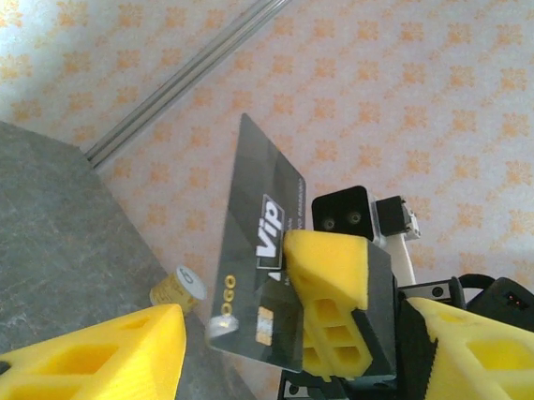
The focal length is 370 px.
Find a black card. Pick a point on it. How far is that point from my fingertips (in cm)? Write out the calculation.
Where the fingertips would meet: at (296, 319), depth ≈ 9.4 cm
Black card: at (255, 294), depth ≈ 12.0 cm
Ahead = object depth - fingertip depth = 12.0 - 9.4 = 2.6 cm
Right of the fingertips ≈ -1.3 cm
Down from the fingertips ≈ 0.2 cm
Total distance = √(ahead² + right² + down²) = √(2.6² + (-1.3)² + 0.2²) = 2.9 cm
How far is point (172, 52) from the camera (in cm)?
77.7
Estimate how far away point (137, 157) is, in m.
0.845
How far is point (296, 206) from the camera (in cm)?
16.4
